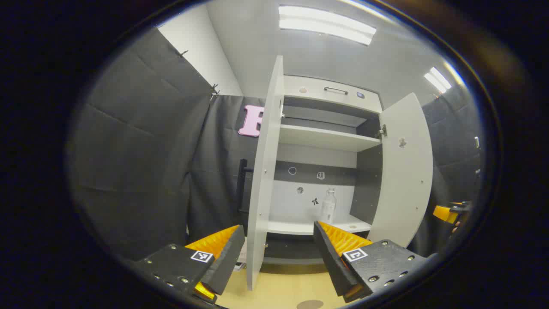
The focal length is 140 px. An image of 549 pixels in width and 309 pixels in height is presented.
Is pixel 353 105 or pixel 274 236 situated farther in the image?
pixel 274 236

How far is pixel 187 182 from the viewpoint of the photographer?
2.732ft

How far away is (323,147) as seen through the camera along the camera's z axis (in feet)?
2.512

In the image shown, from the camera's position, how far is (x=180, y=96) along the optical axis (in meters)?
0.720

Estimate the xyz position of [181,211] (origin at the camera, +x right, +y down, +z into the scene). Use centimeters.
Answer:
(-64.8, 43.4, 71.9)

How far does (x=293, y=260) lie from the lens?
44.8cm

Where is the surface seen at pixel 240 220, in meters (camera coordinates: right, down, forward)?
(-0.243, 0.515, 0.863)

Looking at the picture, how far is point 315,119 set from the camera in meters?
0.804

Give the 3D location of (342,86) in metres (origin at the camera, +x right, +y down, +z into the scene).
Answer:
(0.356, -0.425, 0.572)

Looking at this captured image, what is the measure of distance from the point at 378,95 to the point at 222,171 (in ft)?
3.847

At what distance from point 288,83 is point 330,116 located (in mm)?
329

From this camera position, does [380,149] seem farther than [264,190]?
Yes

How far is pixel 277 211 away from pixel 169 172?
72.1 cm

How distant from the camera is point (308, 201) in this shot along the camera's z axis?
0.720 m

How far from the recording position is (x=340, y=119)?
2.447ft

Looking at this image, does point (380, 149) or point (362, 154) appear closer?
point (380, 149)

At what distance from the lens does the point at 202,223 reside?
2.607 ft

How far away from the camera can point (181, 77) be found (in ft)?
2.206

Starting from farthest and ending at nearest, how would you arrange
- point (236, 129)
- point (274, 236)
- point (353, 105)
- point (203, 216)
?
point (236, 129) > point (203, 216) > point (274, 236) > point (353, 105)

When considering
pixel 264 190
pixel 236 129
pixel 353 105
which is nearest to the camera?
pixel 264 190

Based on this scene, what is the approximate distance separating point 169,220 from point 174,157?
1.569ft

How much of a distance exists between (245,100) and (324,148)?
2.787ft

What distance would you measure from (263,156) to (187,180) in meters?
0.886
